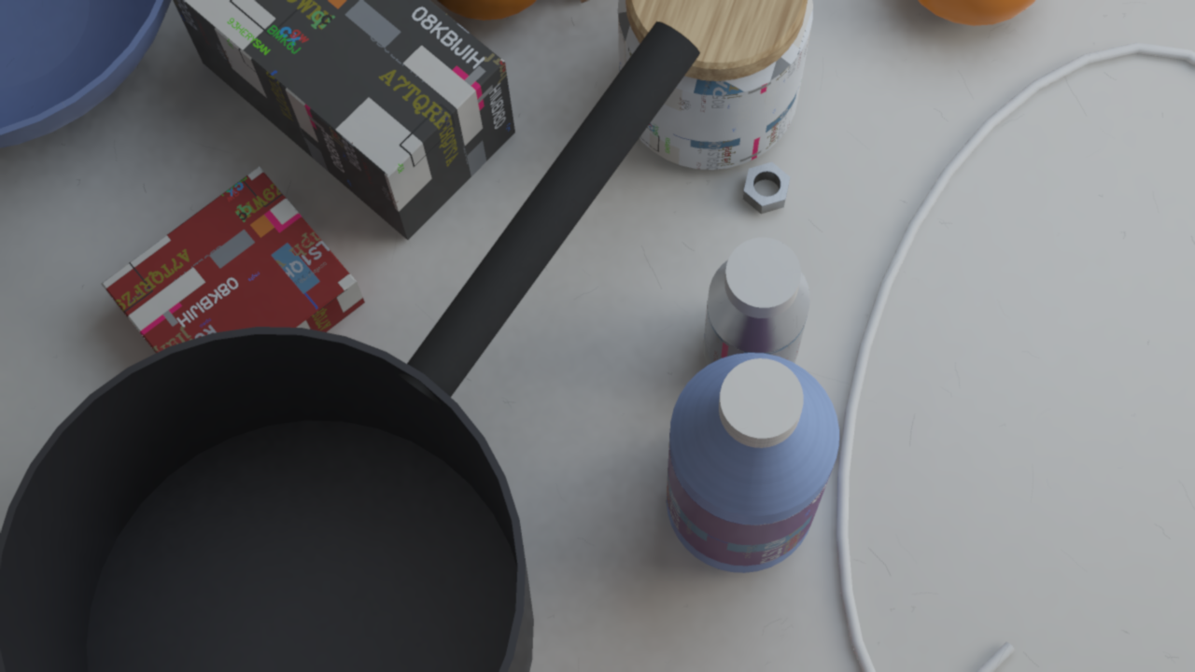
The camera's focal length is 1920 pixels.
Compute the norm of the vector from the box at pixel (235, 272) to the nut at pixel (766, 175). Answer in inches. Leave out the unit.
9.6

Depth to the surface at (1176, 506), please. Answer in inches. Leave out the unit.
32.7

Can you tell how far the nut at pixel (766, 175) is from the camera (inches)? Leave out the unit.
34.6

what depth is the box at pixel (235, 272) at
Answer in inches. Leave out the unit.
33.2

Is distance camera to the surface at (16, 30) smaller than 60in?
yes

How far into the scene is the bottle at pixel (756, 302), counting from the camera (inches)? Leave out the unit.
30.0

